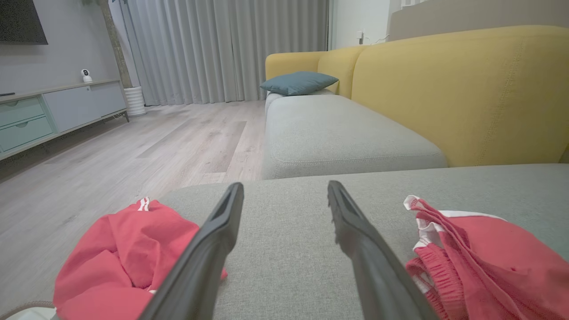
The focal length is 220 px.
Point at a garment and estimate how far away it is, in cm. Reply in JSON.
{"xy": [489, 274], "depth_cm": 15.3}
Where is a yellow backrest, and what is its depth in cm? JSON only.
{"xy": [471, 86], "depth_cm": 59.6}
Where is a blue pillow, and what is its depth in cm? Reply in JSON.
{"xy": [297, 83], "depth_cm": 162.8}
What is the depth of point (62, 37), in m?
2.062
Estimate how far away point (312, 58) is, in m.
2.607
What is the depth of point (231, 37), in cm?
323.8
